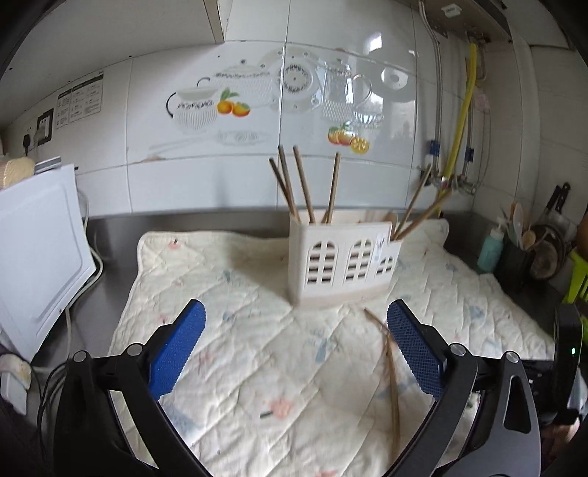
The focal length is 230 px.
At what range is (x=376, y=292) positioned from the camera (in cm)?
38.3

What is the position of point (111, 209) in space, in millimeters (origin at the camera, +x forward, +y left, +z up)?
(385, 420, 64)

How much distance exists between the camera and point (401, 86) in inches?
16.11

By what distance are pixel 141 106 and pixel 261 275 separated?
43.1cm

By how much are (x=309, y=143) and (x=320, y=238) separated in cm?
23.1

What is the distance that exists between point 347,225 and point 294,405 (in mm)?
237

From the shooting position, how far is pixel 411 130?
46.0 cm

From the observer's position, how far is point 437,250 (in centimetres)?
56.2

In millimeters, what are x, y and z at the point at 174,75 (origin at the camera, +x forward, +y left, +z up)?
(311, 242, 320)

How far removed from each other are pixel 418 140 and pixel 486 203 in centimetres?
34.7

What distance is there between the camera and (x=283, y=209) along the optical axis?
18.23 inches

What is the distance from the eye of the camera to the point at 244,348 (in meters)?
0.26

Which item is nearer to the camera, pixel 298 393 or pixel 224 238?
pixel 298 393

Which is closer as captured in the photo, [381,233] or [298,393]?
[298,393]

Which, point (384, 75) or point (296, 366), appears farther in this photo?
point (384, 75)

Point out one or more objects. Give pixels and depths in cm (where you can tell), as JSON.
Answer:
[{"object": "loose chopsticks", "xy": [391, 370], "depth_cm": 23.3}, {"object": "white appliance", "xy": [36, 249]}, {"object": "holder", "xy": [341, 257], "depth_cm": 32.5}]

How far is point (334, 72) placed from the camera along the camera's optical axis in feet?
1.23

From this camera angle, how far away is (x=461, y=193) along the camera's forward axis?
0.52m
